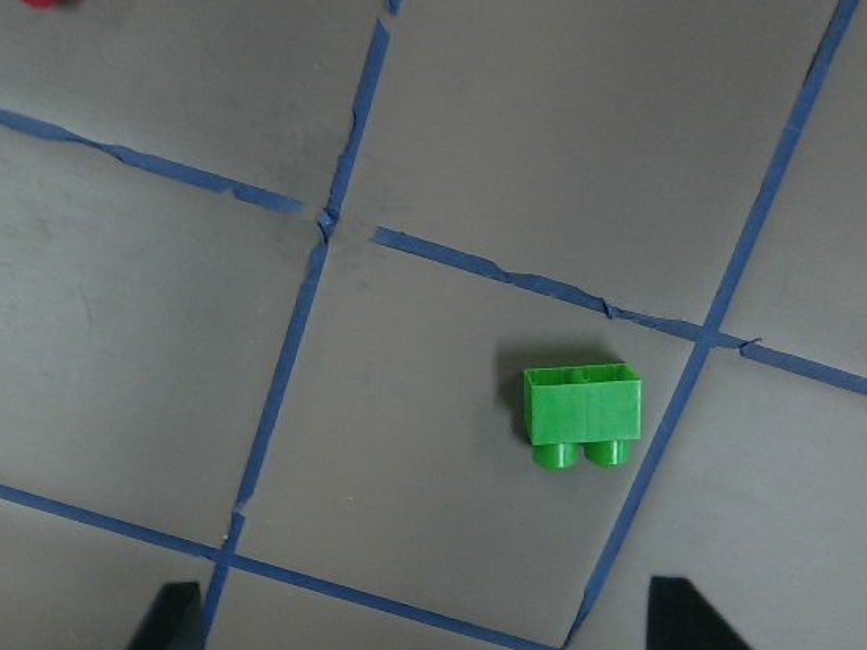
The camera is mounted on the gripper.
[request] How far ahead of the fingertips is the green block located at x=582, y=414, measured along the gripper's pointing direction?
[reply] 261 millimeters
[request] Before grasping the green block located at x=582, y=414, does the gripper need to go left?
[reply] No
